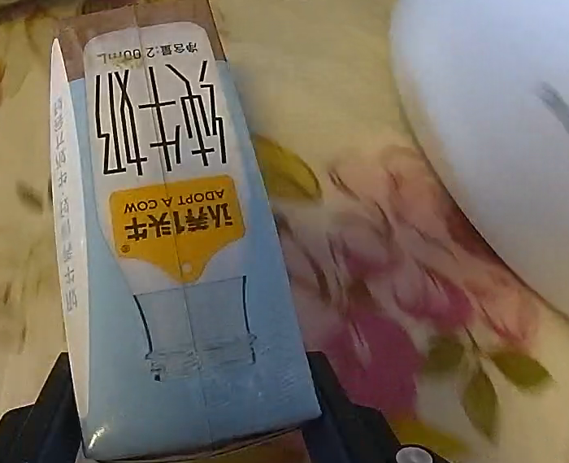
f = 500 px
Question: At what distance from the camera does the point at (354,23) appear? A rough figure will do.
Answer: 22 centimeters

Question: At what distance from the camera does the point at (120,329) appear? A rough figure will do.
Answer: 9 centimeters

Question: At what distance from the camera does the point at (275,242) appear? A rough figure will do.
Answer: 11 centimeters

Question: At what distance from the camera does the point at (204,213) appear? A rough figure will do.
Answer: 11 centimeters

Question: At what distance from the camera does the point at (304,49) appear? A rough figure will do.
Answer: 21 centimeters

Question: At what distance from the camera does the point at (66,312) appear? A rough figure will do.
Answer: 10 centimeters

